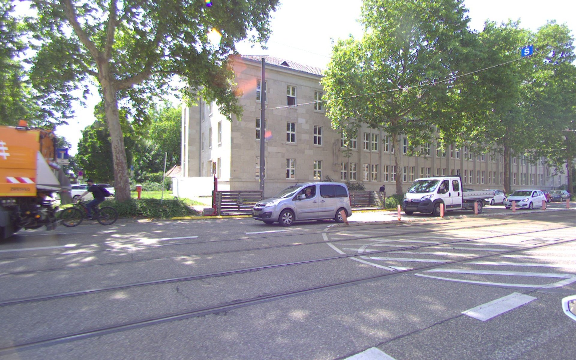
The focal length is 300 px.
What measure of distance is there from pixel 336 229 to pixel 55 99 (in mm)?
14421

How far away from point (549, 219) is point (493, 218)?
2261 mm

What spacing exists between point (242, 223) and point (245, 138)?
1666 centimetres

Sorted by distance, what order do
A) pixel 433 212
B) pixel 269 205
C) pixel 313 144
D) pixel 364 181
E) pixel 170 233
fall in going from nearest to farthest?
1. pixel 170 233
2. pixel 269 205
3. pixel 433 212
4. pixel 313 144
5. pixel 364 181

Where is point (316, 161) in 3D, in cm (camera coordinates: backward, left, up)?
(-3172, -287, 209)

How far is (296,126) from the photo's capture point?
29822mm

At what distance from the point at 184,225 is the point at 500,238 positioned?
33.6 feet

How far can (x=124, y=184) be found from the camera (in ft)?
46.6

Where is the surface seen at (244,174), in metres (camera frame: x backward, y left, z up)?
(-27.08, 4.20, 0.65)

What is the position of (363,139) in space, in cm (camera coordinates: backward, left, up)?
(-3485, -864, 487)

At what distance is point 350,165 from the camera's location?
33.9 meters

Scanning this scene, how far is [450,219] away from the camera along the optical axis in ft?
44.0

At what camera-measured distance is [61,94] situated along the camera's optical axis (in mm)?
14085

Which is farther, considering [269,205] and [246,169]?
[246,169]

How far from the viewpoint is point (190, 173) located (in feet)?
120

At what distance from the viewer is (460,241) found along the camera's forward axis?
8197 millimetres

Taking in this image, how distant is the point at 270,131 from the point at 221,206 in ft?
42.2

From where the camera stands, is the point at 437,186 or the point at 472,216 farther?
the point at 437,186

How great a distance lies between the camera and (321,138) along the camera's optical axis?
103ft

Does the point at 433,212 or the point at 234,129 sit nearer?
the point at 433,212

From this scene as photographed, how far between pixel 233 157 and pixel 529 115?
26415 millimetres

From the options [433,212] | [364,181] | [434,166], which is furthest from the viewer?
[434,166]

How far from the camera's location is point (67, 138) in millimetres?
9474
